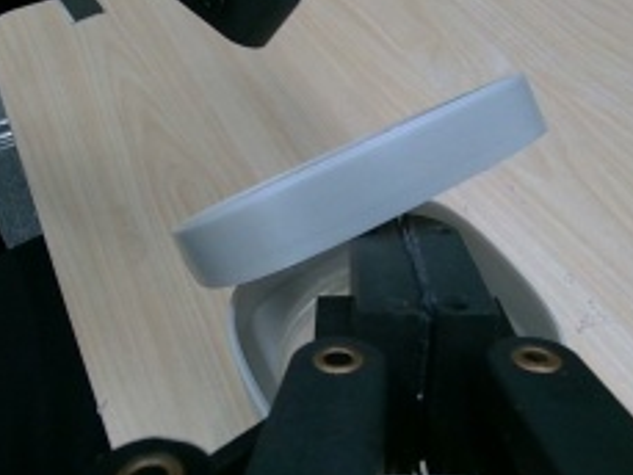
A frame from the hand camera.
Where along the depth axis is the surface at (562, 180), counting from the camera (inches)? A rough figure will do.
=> 12 in
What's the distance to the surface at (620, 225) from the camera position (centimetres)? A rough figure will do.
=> 28 cm
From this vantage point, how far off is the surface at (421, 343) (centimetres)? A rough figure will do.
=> 8 cm
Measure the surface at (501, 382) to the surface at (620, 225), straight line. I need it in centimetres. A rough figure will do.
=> 25 cm
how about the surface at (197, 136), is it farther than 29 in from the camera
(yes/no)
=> No
